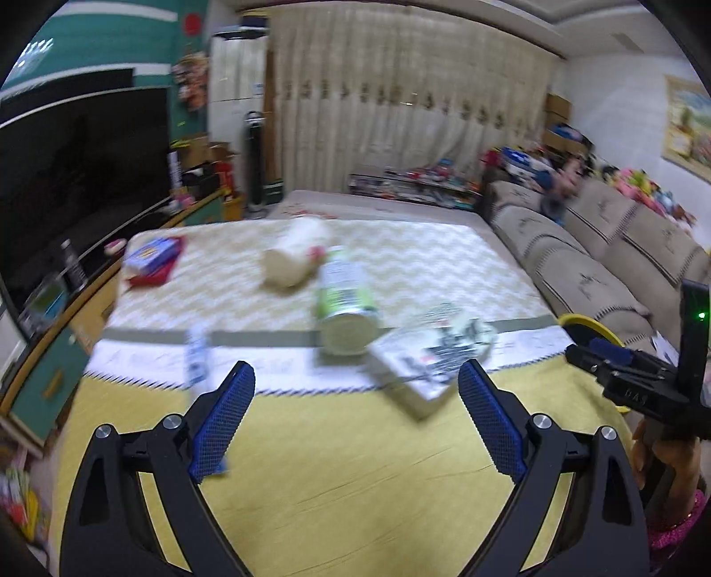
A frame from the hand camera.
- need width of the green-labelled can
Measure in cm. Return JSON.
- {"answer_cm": 5.1}
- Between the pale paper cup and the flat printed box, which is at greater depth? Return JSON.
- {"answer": "pale paper cup"}
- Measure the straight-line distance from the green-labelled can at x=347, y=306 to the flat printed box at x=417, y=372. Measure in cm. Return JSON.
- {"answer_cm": 7.7}
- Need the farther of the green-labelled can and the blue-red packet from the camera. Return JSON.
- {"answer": "blue-red packet"}
